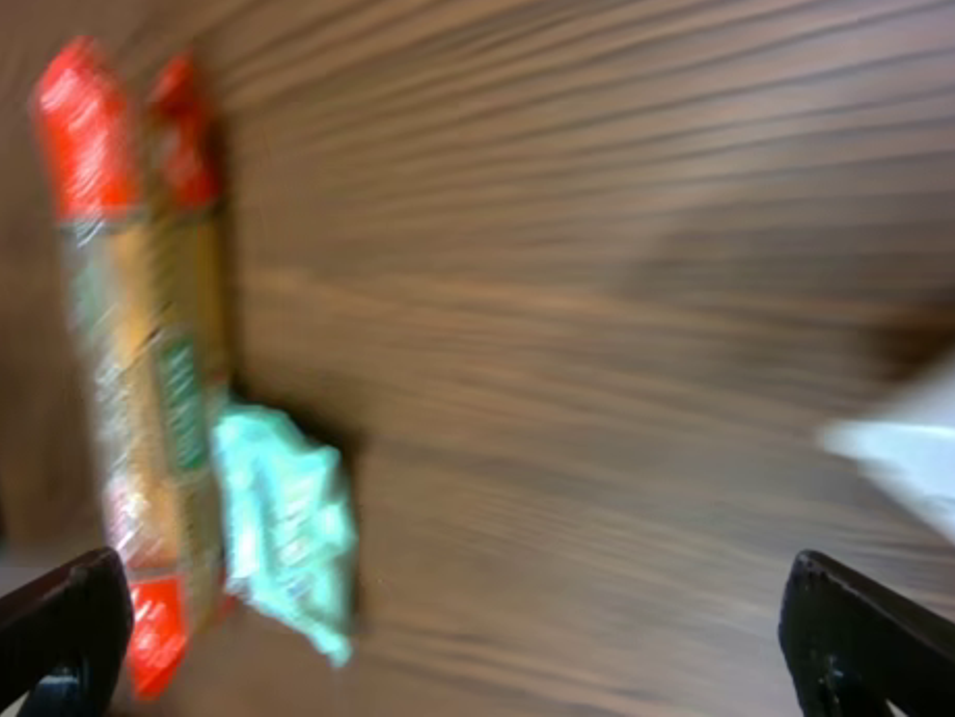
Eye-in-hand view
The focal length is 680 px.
Question: In the camera view, does sliding the teal pouch away from the packet seen at (129,325) mean moving it right or left?
Answer: right

Question: To slide the teal pouch until it touches the packet seen at (129,325), which way, left or right, must the teal pouch be pushed as seen in the image?
Answer: left

